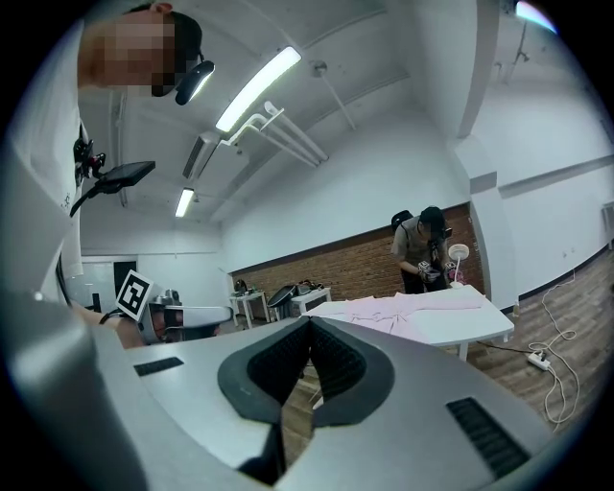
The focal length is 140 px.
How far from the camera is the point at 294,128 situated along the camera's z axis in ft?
4.934

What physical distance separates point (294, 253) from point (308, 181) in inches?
50.25

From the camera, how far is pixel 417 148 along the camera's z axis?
1.397 meters

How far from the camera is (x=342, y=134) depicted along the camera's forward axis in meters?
1.966

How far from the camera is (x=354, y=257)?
2071 millimetres

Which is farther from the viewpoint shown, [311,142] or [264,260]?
[264,260]

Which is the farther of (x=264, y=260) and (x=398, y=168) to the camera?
(x=264, y=260)

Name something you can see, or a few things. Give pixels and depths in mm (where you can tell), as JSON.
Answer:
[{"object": "garment", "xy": [409, 308], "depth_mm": 691}, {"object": "table", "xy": [465, 327]}]

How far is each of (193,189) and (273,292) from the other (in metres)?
2.608

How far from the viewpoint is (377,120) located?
164.0 cm

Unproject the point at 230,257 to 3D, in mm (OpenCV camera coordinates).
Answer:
(-2296, 247, 3899)

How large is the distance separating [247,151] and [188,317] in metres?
2.734

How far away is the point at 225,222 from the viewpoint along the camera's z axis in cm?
404.9

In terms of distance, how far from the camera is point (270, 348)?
0.063m

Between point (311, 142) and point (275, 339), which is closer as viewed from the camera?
point (275, 339)

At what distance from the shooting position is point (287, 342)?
0.254 ft

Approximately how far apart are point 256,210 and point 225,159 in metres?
1.550

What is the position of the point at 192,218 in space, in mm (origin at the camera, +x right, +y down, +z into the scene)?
(-3474, -912, 3558)
